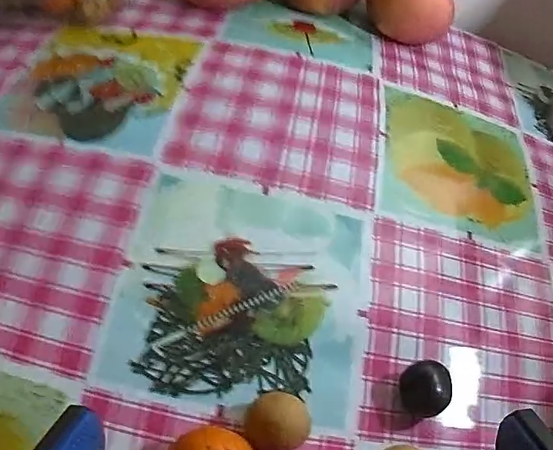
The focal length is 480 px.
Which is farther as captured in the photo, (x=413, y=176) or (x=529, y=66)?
(x=529, y=66)

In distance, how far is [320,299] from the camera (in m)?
0.229

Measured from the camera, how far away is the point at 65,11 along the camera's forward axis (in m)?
0.309

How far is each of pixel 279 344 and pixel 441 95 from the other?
0.770 feet

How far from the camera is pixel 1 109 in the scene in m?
0.261

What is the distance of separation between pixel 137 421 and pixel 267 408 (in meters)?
0.058

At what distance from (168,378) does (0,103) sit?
8.24 inches

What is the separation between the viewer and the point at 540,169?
315 mm

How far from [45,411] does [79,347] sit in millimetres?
34

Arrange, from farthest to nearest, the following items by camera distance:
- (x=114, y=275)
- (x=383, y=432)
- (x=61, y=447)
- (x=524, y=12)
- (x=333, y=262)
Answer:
(x=524, y=12) > (x=333, y=262) > (x=114, y=275) > (x=383, y=432) > (x=61, y=447)

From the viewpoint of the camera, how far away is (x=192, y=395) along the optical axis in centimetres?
19.4

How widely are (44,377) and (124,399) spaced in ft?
0.128

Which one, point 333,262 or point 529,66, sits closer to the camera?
point 333,262

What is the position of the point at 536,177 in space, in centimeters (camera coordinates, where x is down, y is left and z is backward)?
(-3.8, -18.9, -30.8)

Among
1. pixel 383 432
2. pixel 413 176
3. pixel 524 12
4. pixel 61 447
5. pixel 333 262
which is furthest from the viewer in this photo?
pixel 524 12

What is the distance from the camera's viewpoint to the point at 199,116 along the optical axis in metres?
0.280

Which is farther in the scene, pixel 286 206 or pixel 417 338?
pixel 286 206

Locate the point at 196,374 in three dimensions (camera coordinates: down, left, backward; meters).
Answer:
(0.065, 0.036, -0.200)

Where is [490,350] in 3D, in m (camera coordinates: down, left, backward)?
(0.065, -0.114, -0.228)

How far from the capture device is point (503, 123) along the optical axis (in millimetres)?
339

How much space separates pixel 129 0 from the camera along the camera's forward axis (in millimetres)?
338

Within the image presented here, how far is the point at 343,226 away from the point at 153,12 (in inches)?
9.22

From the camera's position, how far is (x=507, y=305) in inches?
9.67
